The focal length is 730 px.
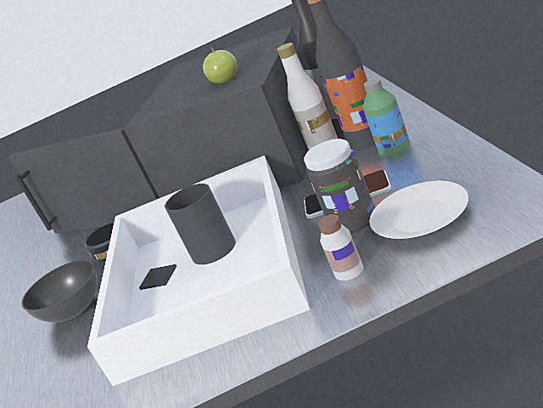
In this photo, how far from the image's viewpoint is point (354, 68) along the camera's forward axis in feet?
4.306

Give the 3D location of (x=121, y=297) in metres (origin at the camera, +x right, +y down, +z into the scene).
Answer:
(-0.241, 0.150, 1.181)

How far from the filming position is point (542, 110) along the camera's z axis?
8.828ft

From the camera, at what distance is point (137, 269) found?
1310 millimetres

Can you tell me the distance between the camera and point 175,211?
3.880ft

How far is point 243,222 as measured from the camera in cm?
130.6

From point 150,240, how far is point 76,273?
0.486ft

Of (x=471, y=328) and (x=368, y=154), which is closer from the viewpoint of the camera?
(x=368, y=154)

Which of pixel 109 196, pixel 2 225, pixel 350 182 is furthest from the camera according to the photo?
pixel 2 225

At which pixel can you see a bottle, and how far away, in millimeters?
[384,119], 1282 millimeters

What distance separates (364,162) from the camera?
4.365ft

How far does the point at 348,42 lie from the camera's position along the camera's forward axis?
1303 millimetres

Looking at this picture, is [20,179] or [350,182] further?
[20,179]

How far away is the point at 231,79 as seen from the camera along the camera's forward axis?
4.495 ft

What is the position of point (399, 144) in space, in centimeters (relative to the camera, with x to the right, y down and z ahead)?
(22.8, -10.5, 130.7)

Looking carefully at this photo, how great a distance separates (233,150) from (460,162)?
0.409 m

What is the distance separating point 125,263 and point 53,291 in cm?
15.3

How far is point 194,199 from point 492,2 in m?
3.153

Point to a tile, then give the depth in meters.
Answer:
(158,277), 1.241 meters
